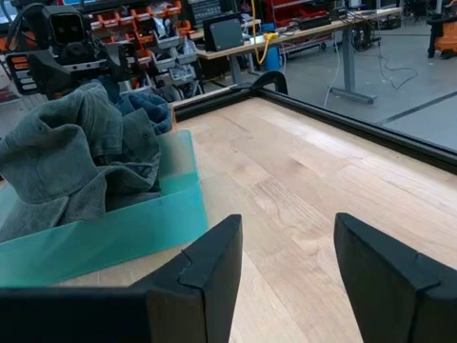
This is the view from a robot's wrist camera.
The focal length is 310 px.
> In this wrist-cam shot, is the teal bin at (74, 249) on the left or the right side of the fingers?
Left
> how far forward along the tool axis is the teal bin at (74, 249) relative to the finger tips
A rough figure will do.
~6 inches
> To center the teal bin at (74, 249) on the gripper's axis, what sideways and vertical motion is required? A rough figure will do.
Left 8 inches, down 5 inches
